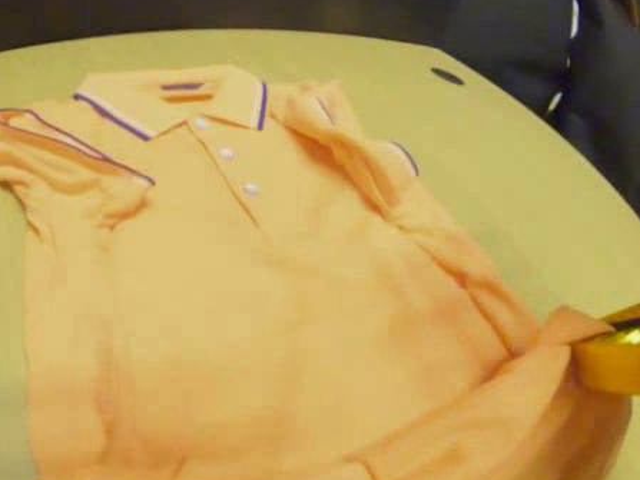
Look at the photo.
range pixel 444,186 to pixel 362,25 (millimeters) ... 467
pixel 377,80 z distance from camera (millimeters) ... 583
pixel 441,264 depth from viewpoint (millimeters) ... 329
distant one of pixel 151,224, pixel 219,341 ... pixel 151,224
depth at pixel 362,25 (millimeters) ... 726
